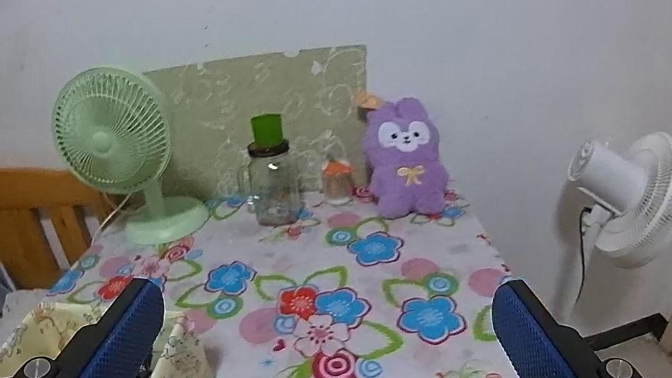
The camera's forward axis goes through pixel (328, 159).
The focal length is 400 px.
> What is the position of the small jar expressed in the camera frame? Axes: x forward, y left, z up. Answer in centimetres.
(72.8, -2.2, -2.3)
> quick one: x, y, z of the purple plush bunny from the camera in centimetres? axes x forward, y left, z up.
(66.9, -13.4, 1.7)
